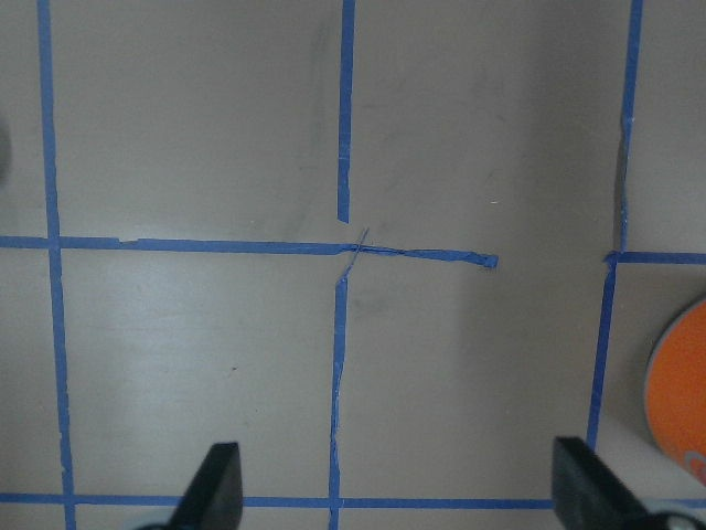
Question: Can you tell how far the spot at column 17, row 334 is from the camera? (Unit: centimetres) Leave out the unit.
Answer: 43.9

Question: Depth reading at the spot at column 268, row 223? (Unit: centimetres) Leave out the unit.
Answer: 43.3

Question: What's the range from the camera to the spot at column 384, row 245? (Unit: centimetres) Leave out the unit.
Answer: 43.9

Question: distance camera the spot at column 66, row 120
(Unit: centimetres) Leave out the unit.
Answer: 41.8

